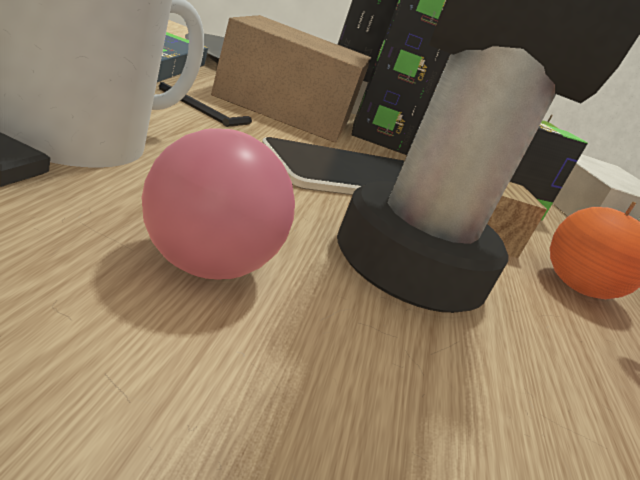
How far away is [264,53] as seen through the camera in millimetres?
479

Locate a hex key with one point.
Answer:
[209, 111]

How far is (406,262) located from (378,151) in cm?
27.5

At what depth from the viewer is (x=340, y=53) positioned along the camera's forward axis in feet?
1.659

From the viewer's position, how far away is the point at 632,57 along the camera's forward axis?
361.9 cm

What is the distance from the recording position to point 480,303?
295 mm

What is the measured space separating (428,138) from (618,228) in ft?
0.529

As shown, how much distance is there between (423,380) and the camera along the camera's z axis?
230mm

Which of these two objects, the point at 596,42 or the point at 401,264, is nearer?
the point at 596,42

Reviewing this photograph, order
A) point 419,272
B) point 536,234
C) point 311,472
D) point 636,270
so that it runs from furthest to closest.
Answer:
1. point 536,234
2. point 636,270
3. point 419,272
4. point 311,472

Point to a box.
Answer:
[289, 75]

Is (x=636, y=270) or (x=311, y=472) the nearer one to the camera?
(x=311, y=472)

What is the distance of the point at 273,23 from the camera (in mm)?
536

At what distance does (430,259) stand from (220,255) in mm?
111

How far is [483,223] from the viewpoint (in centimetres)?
28.9

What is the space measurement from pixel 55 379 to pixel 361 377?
0.114m

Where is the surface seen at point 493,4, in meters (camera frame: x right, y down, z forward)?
(0.075, -0.102, 0.229)

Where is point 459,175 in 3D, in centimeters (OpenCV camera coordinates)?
(7.1, -3.3, 26.7)

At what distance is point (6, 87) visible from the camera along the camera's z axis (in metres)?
0.273
